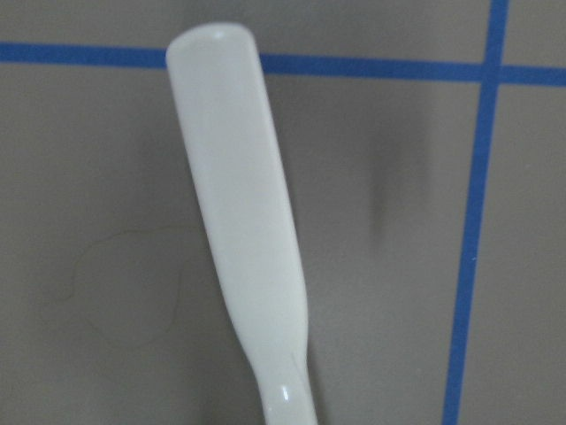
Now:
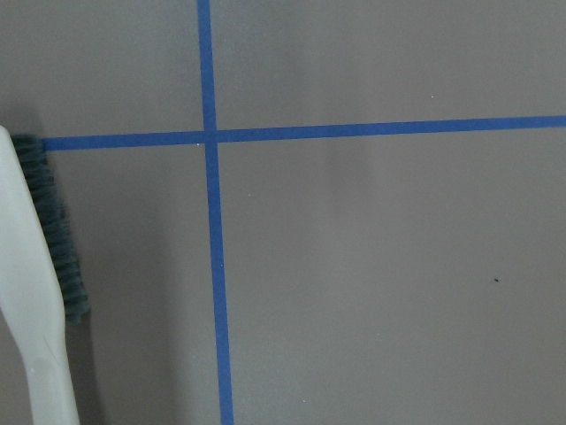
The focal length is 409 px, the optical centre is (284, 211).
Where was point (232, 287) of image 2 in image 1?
[482, 287]
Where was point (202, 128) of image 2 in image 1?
[480, 60]
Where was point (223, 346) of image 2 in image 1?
[457, 360]
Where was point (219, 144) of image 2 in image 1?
[501, 87]
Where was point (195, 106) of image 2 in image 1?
[477, 26]
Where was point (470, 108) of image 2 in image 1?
out of view
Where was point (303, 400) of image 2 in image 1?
out of view
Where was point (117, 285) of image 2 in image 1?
[334, 268]
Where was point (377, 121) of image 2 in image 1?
out of view
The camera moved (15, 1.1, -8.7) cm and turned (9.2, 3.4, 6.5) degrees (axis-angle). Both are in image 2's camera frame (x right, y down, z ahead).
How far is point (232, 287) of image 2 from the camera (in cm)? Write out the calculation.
Match in image 1: (482, 287)
Lens distortion: small
Without the rotation = (482, 287) rotated by (-9.2, -3.4, -6.5) degrees = (471, 332)
Disparity in x = 471 − 232 = 239 px
Pixels from centre = 471 − 284 = 187 px
Depth = (focal length × move right − pixels from centre × move ahead) ÷ disparity = (409 × 15 − 187 × (-8.7)) ÷ 239 = (6135 − (-1626.9)) ÷ 239 = 7761.9 ÷ 239 = 32.5 cm
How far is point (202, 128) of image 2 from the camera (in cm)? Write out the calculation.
Match in image 1: (480, 60)
Lens distortion: small
Without the rotation = (480, 60) rotated by (-9.2, -3.4, -6.5) degrees = (429, 116)
Disparity in x = 429 − 202 = 227 px
Pixels from centre = 429 − 284 = 145 px
Depth = (focal length × move right − pixels from centre × move ahead) ÷ disparity = (409 × 15 − 145 × (-8.7)) ÷ 227 = (6135 − (-1261.5)) ÷ 227 = 7396.5 ÷ 227 = 32.6 cm
